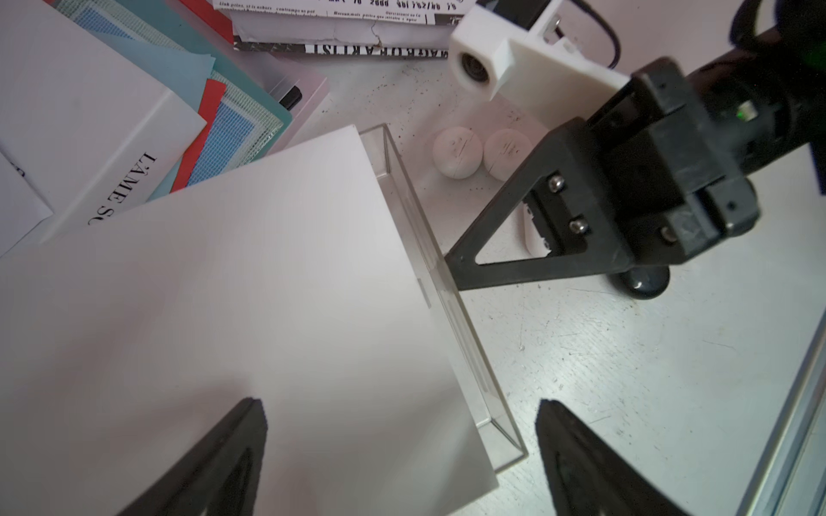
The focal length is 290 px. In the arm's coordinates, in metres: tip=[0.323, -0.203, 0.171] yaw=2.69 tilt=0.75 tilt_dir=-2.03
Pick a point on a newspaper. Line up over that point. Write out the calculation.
Newspaper: at (420, 16)
Where the gripper would land: (413, 405)
Gap right in the picture ~ 0.008 m
Gap up in the picture ~ 0.297 m
Picture right, in the arm's axes = (cos(yaw), sin(yaw)) = (cos(2.69), sin(2.69)) = (-0.900, 0.436)
Picture up, in the arm's axes = (-sin(yaw), cos(yaw)) = (-0.436, -0.900)
Move = gap right * picture right + gap up * picture up = 0.008 * (-0.900, 0.436) + 0.297 * (-0.436, -0.900) = (-0.137, -0.264) m
Goal = tip + move = (0.323, -0.203) + (-0.137, -0.264) = (0.186, -0.467) m
Length of the move = sqrt((-0.137)**2 + (-0.264)**2) = 0.297 m
Lined up before the move (within 0.02 m)? 0.297 >= 0.02, so no
